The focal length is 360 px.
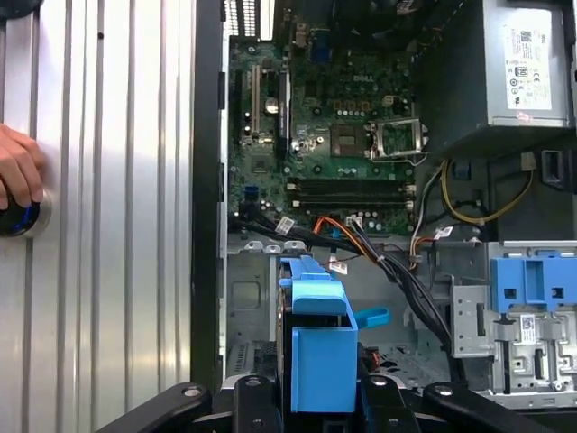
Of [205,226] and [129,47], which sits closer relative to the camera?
[205,226]

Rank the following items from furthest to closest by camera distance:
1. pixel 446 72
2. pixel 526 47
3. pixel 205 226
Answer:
pixel 446 72, pixel 526 47, pixel 205 226

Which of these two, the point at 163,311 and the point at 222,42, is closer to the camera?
the point at 222,42

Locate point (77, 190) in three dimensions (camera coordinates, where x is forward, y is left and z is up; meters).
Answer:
(0.444, 0.262, 0.037)

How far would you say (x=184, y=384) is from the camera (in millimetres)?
111

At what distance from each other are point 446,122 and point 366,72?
5.15 inches

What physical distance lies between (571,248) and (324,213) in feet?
0.791

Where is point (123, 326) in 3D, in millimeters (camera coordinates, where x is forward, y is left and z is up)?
(438, 200, -130)

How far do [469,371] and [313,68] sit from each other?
383mm

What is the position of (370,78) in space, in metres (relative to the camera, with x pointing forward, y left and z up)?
(0.461, -0.108, 0.183)

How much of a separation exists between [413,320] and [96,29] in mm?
538

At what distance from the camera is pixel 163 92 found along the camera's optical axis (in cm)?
46.1

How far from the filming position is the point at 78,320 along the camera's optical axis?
435 millimetres

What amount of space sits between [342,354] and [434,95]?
39.8cm

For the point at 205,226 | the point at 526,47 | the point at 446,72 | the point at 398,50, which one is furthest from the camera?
the point at 398,50

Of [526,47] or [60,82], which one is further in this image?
[60,82]

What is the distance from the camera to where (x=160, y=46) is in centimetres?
46.5

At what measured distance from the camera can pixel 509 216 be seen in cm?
42.5

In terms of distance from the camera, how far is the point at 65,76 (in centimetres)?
45.5

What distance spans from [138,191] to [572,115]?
469 mm

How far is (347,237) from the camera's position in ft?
1.302

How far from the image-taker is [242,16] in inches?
15.86

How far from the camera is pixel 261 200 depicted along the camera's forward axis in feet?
1.439
